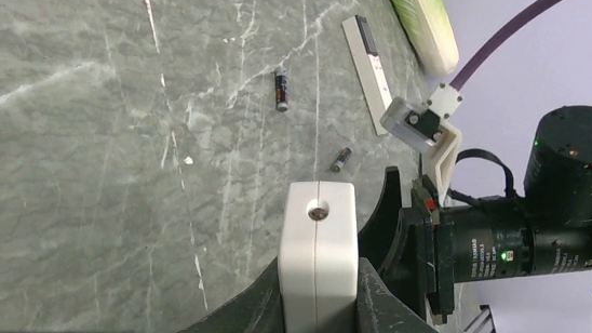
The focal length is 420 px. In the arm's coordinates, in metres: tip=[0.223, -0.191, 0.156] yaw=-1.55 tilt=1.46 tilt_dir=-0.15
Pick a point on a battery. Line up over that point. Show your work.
Battery: at (282, 79)
Going straight down, the gripper lands at: (103, 317)
Error right in the image ≈ 0.092 m
Error up in the image ≈ 0.239 m
Image right, in the arm's axes = (cos(yaw), sin(yaw)) = (cos(-1.55), sin(-1.55)) = (0.021, -1.000)
Image up, in the arm's axes = (-sin(yaw), cos(yaw)) = (1.000, 0.021)
Move = error right * image right + error up * image up = 0.092 * (0.021, -1.000) + 0.239 * (1.000, 0.021) = (0.241, -0.087) m
Target = tip + move = (0.223, -0.191) + (0.241, -0.087) = (0.464, -0.278) m
Length of the move = sqrt(0.241^2 + (-0.087)^2) = 0.256 m
Lined up to begin with (within 0.02 m)? 0.256 >= 0.02, so no
